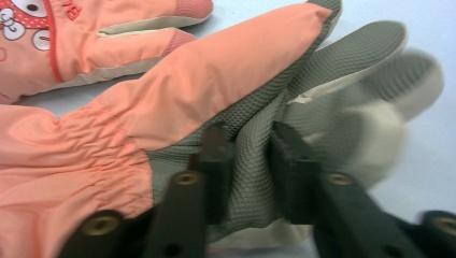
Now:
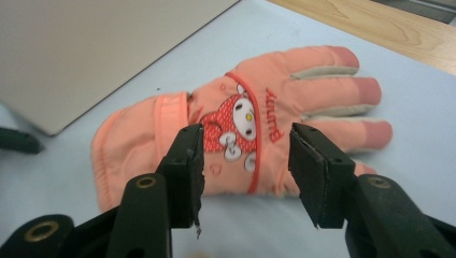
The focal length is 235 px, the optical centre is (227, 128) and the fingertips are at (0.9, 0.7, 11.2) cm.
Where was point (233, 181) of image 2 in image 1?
[27, 63]
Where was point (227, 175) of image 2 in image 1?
[16, 57]
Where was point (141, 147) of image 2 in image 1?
out of view
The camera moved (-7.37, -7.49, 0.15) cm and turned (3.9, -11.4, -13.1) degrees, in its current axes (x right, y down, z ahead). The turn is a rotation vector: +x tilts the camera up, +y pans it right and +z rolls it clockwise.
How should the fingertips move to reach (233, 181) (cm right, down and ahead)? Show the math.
In image 1: (27, 63)
Lens distortion: small
With the camera's turn undone = (27, 63) rotated by (-3.9, 11.4, 13.1) degrees = (114, 54)
Shift in y = 54 - 181 = -127 px
Pixels from centre = 54 - 128 = -74 px
Depth = (focal length × move down - pixels from centre × move ahead) / shift = (235 × (-7.49) - (-74) × 0.15) / (-127) = (-1760.15 - (-11.1)) / (-127) = -1749.05 / (-127) = 13.8 cm
Right of the camera = (x - centre x) × depth / focal length = (233 - 227) × 13.8 / 235 = 0.4 cm
Down from the camera = (y - centre y) × depth / focal length = (181 - 128) × 13.8 / 235 = 3.1 cm
Offset = (right, down, depth) - fingertips = (0.4, 3.1, 13.8) - (0.9, 0.7, 11.2) = (-0.5, 2.4, 2.6) cm
Between the fingers? no
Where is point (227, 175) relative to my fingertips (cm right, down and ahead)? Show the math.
In image 1: (16, 57)
Lens distortion: small
With the camera's turn undone = (16, 57) rotated by (-3.9, 11.4, 13.1) degrees = (107, 48)
Shift in y = 48 - 175 = -127 px
Pixels from centre = 48 - 128 = -80 px
Depth = (focal length × move down - pixels from centre × move ahead) / shift = (235 × (-7.49) - (-80) × 0.15) / (-127) = (-1760.15 - (-12)) / (-127) = -1748.15 / (-127) = 13.8 cm
Right of the camera = (x - centre x) × depth / focal length = (227 - 227) × 13.8 / 235 = 0.0 cm
Down from the camera = (y - centre y) × depth / focal length = (175 - 128) × 13.8 / 235 = 2.8 cm
Offset = (right, down, depth) - fingertips = (0.0, 2.8, 13.8) - (0.9, 0.7, 11.2) = (-0.9, 2.1, 2.6) cm
Between the fingers? no
